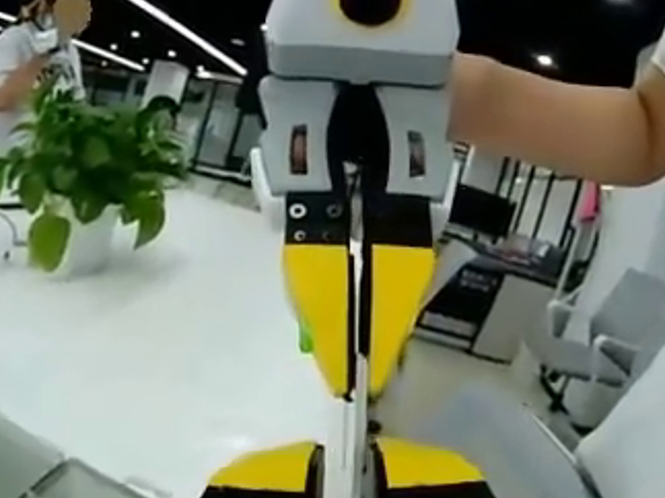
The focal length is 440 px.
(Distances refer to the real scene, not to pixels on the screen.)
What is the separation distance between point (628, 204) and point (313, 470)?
2.813 meters

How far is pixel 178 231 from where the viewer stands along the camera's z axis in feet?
3.672

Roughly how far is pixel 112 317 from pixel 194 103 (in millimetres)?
5002

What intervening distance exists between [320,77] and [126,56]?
228.57 inches

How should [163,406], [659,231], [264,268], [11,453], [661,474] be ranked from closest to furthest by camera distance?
1. [661,474]
2. [11,453]
3. [163,406]
4. [264,268]
5. [659,231]

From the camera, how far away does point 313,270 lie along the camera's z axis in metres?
0.133

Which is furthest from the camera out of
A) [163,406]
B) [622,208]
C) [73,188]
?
[622,208]

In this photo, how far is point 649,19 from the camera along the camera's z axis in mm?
2440

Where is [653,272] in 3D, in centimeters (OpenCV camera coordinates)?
(161.9, 11.8, 175.4)

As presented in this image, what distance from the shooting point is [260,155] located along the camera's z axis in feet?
0.522

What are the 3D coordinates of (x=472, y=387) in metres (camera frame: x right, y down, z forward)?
(0.111, 0.111, 0.321)

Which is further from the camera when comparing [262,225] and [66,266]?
[262,225]

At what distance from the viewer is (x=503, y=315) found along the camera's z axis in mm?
2813

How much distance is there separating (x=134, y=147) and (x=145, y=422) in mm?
420

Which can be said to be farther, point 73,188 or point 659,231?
point 659,231

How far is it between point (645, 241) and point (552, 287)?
83.3 centimetres

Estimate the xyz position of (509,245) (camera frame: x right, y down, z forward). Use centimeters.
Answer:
(143.6, -2.6, 332.5)

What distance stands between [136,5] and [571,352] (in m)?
5.581

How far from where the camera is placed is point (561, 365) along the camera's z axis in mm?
1784

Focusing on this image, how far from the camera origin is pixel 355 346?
0.126 m

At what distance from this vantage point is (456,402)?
0.328m

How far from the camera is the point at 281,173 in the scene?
0.499 ft

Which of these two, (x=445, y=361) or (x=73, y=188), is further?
(x=445, y=361)
